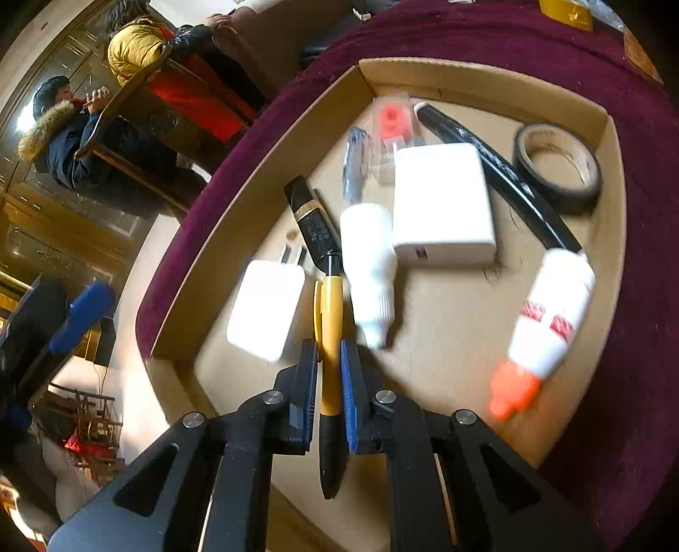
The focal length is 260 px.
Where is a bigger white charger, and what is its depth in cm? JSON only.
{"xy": [441, 204], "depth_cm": 9.6}
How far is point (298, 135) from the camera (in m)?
0.152
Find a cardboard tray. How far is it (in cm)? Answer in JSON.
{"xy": [237, 212], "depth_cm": 15.0}
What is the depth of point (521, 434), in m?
0.072
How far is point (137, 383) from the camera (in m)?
1.722
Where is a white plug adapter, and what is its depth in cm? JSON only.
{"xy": [265, 311], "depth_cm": 12.2}
